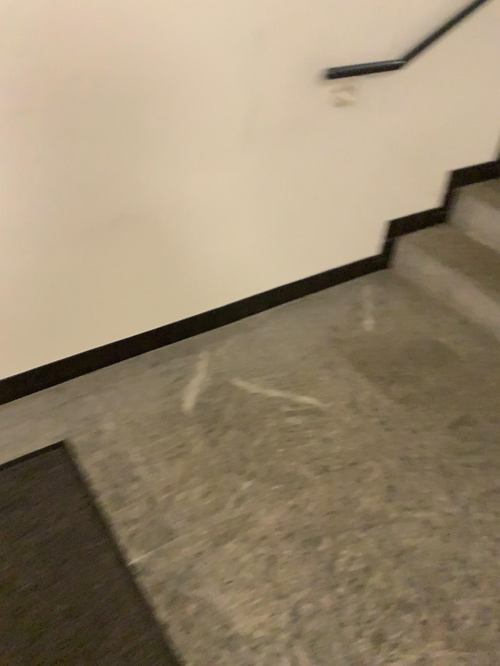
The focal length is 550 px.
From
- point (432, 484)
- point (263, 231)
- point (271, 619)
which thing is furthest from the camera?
point (263, 231)

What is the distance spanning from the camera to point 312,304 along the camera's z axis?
224 centimetres

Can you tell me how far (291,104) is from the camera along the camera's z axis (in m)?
1.70

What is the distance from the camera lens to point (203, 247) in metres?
1.84

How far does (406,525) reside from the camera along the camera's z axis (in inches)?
58.0

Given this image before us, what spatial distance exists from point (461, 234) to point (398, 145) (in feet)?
1.90

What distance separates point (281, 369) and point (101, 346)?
2.04ft

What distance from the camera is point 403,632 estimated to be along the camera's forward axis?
1260 mm

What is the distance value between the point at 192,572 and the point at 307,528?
1.05ft

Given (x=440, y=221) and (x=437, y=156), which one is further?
(x=440, y=221)

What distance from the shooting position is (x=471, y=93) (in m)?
2.12

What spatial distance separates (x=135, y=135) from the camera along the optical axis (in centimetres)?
149

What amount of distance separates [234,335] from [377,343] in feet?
1.77

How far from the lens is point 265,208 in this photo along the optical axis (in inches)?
74.5

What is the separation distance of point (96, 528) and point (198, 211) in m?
0.98

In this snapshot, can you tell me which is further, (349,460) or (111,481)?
(349,460)

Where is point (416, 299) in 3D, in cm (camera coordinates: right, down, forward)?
(71, -11, 231)

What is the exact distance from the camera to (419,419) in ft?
5.83

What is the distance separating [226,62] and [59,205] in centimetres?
60

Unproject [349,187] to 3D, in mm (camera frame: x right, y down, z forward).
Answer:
(374, -519, 2051)

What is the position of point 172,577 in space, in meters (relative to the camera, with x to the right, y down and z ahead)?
(-0.19, 0.61, 1.33)

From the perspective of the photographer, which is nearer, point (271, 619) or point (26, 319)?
point (271, 619)

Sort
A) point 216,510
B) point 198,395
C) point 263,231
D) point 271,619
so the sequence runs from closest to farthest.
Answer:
1. point 271,619
2. point 216,510
3. point 198,395
4. point 263,231
